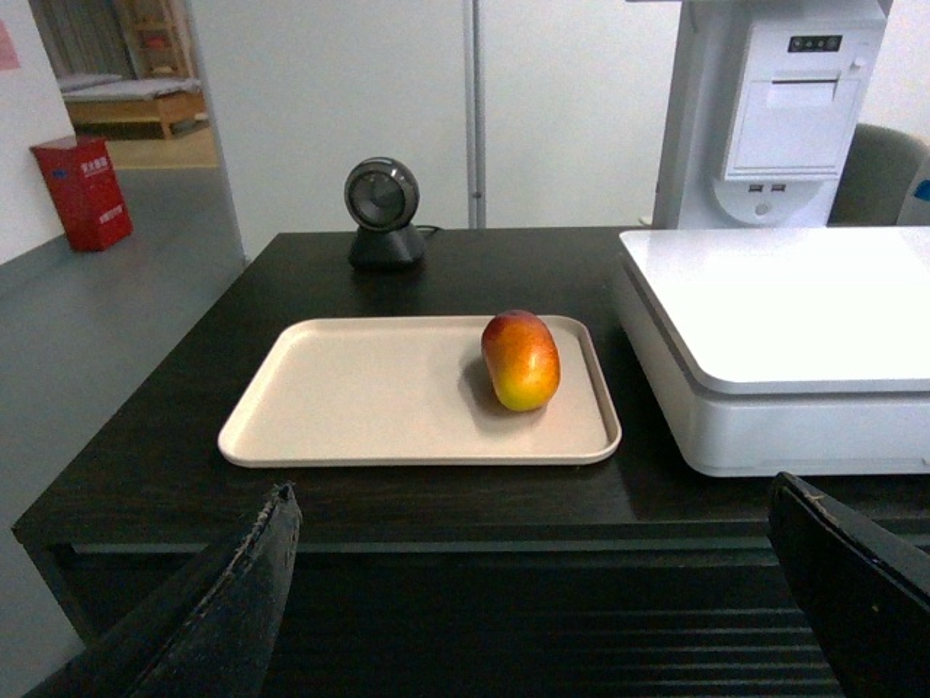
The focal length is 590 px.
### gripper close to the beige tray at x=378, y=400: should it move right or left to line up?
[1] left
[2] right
1

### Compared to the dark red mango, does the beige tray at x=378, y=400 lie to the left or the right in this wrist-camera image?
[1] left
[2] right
1

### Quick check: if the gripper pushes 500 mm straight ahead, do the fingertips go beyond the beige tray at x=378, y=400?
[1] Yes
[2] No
1

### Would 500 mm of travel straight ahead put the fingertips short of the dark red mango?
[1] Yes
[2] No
2

